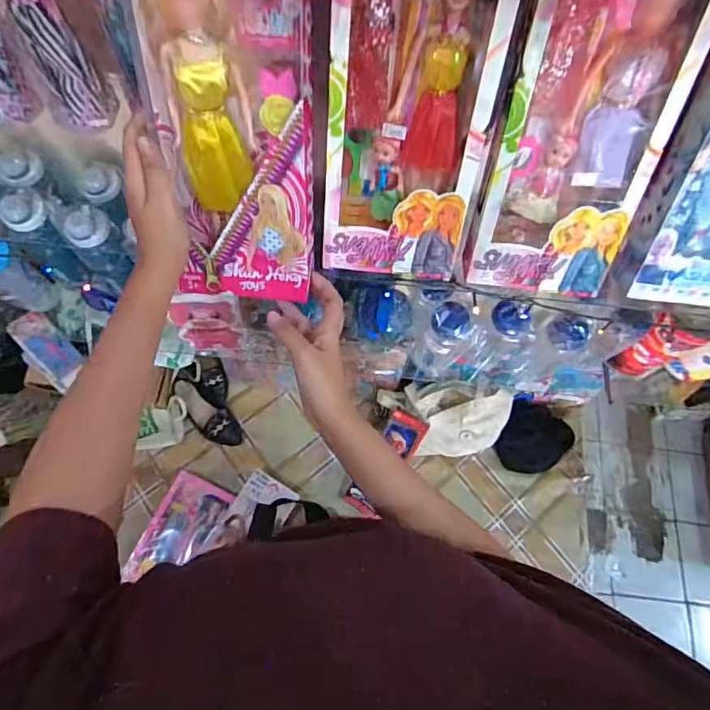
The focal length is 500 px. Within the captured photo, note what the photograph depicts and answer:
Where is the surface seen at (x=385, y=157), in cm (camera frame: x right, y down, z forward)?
(2.9, -19.1, 46.9)

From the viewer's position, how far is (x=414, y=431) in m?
1.305

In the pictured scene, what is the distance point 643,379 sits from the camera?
4.892 ft

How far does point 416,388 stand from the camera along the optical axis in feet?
4.262

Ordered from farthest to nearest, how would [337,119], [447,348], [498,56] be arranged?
[447,348], [337,119], [498,56]

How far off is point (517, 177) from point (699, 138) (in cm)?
15.6

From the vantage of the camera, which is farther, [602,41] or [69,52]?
[69,52]

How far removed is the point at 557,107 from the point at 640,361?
0.548m

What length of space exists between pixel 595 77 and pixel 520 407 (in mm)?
1109

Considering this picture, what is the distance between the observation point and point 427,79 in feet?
1.392

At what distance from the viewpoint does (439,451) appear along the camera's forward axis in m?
1.382

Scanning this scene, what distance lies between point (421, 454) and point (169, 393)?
73.2 centimetres

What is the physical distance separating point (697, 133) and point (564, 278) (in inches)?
6.65

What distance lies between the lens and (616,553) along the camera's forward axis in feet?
4.472

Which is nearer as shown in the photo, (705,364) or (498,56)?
(498,56)

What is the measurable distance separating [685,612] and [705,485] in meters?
0.328

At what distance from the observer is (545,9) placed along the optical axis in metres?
0.372

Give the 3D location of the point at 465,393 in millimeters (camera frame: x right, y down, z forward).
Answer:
(289, 96, 1318)

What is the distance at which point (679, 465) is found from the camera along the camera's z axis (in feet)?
4.647

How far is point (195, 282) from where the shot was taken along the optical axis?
518mm

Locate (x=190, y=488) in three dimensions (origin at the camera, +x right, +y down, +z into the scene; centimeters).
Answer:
(-45.1, 36.0, 138.8)

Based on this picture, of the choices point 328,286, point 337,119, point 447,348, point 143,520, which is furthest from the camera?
point 143,520

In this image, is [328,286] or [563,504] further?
[563,504]
